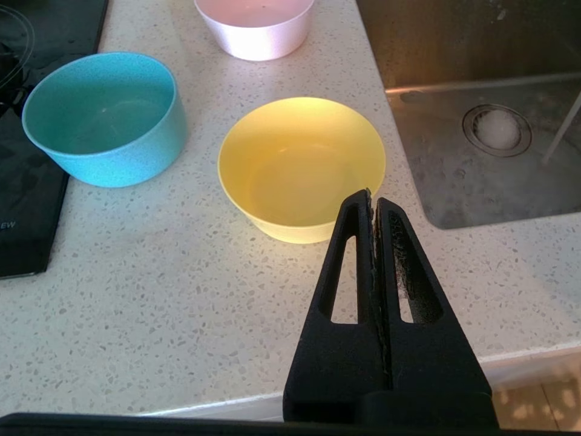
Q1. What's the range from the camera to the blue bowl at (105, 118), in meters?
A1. 0.377

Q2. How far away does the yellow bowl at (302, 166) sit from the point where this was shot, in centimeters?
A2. 33.3

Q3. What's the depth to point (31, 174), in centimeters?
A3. 35.1

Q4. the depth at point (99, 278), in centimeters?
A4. 30.0

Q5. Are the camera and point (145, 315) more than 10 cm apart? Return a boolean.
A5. True

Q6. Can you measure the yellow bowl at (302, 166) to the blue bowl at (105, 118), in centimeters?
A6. 19.1

